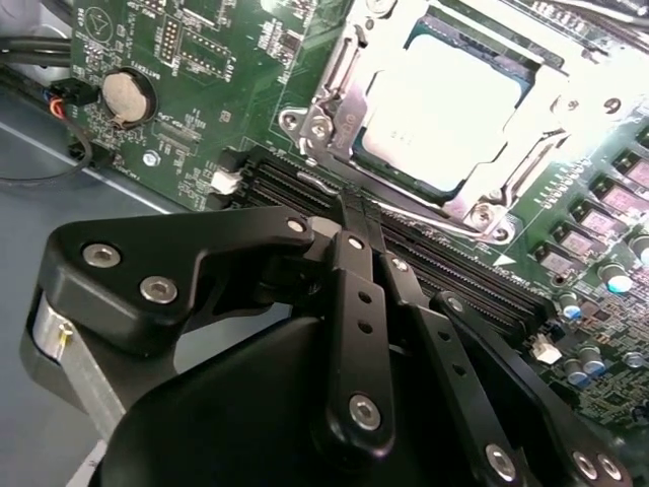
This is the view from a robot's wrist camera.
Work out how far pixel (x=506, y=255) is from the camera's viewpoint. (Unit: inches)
6.4 in
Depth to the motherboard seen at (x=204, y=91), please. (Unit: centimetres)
16.0 cm
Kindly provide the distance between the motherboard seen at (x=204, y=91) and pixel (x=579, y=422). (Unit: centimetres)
16.1 cm
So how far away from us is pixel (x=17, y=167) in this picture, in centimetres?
17.1 cm
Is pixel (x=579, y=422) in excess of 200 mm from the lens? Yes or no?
no
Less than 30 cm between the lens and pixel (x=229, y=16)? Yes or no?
yes
